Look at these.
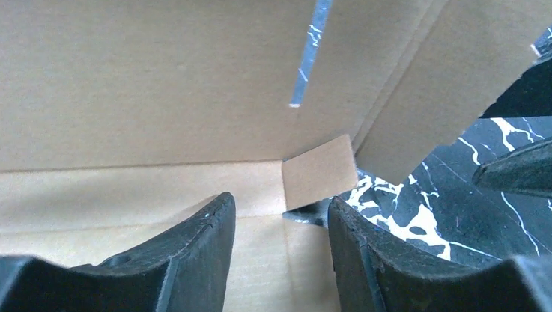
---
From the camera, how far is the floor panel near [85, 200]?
roughly 0.139 metres

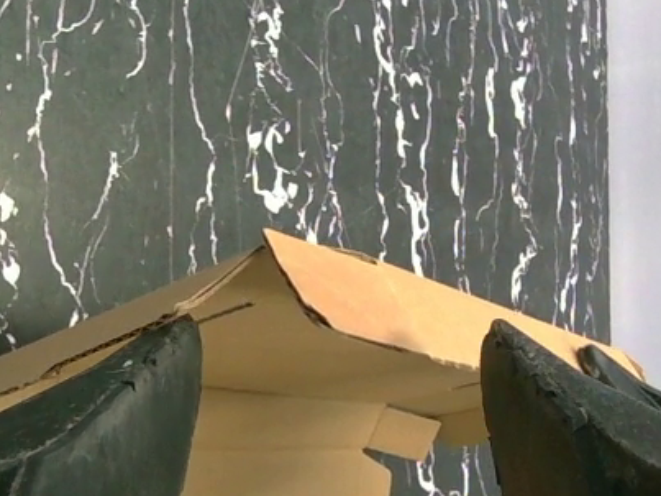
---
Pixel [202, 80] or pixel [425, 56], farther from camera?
pixel [425, 56]

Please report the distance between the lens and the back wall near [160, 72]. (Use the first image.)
roughly 0.102 metres

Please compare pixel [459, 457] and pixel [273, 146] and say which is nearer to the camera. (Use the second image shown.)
pixel [273, 146]

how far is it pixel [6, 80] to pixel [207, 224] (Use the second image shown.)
roughly 0.100 metres

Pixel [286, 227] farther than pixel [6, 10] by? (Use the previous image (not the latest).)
roughly 0.067 metres

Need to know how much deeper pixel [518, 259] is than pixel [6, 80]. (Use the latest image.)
roughly 0.328 metres

